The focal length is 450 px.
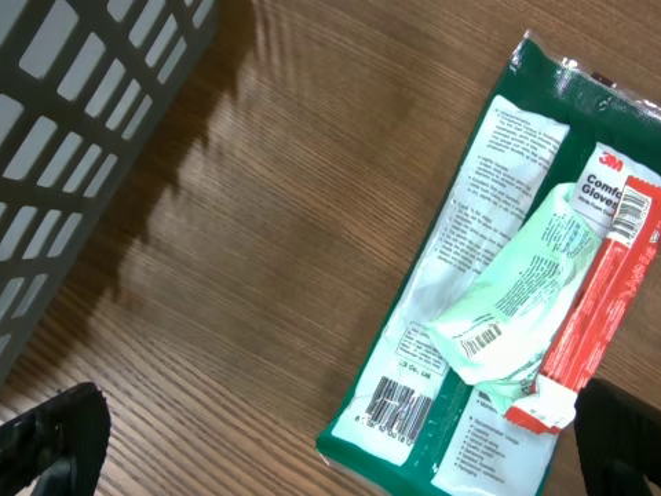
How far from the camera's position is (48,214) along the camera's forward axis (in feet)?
0.74

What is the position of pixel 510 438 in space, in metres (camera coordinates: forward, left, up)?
(0.269, -0.110, -0.117)

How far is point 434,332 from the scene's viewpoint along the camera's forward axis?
0.820 ft

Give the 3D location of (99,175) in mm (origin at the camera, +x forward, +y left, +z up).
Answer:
(255, 130, 41)

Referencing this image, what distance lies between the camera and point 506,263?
0.25 metres

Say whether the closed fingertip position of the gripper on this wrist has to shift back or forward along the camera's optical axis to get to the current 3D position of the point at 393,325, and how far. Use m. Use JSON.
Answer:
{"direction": "forward", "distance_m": 0.177}

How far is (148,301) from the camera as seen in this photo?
11.31 inches

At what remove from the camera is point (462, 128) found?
0.29 m

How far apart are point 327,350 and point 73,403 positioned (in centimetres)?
21.2

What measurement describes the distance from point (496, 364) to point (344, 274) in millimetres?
105

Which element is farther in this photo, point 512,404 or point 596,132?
point 596,132

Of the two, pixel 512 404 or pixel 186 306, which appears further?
pixel 186 306

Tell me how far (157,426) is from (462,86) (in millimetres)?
296

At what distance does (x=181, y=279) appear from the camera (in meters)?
0.29

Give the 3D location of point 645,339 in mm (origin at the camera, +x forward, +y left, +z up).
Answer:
(288, -209, -61)

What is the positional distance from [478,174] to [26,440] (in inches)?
10.30

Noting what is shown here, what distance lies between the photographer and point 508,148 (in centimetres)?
28.0

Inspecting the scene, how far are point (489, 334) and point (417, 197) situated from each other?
0.323 ft

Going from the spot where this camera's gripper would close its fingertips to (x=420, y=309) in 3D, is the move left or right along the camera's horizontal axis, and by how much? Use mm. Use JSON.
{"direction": "right", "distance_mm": 53}

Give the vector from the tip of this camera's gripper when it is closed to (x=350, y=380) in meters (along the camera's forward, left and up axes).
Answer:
(0.190, -0.011, -0.051)

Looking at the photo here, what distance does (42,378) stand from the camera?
0.28 meters

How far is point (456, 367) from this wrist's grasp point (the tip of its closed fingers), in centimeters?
17.7

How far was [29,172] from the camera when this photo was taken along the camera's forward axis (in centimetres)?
19.4

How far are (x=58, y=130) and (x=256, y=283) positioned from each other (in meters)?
0.14
